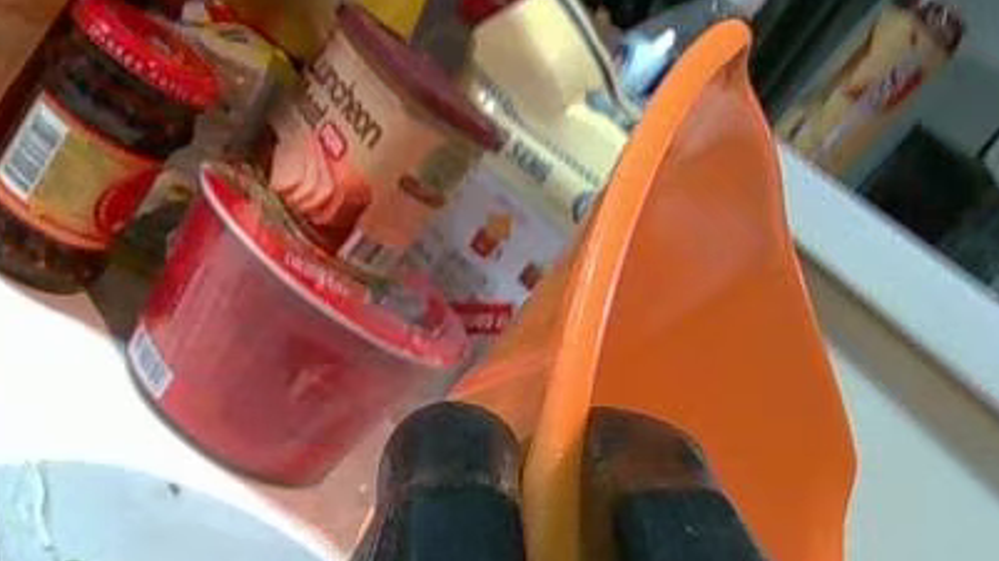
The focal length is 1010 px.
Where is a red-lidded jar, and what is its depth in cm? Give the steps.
Position in the image: (125, 88)
Edge pixels: (9, 273), (164, 23)
Size in the image = √((164 - 9)² + (273 - 23)²) = 294 px
Actual size ≈ 11.9 cm
Distance from the camera = focal length × actual size / size in the image = 1010 × 11.9 / 294 = 40.9 cm
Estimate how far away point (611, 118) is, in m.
0.523
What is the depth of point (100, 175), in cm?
39.2
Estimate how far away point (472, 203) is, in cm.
50.2
